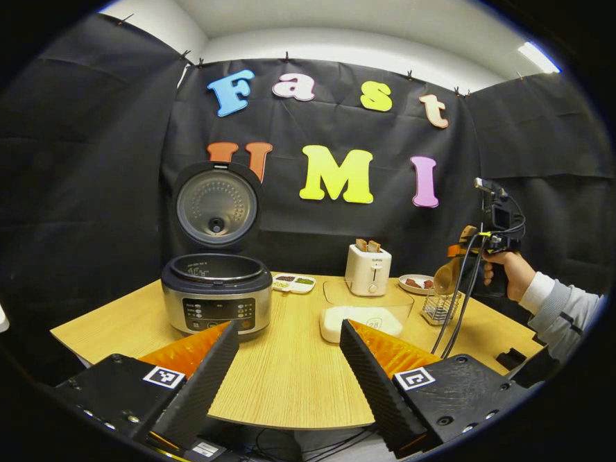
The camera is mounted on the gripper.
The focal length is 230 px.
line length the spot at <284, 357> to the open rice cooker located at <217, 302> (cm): 17.1
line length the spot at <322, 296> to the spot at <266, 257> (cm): 39.6
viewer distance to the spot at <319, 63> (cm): 94.4
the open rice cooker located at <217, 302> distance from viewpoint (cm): 31.5
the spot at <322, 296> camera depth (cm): 67.7
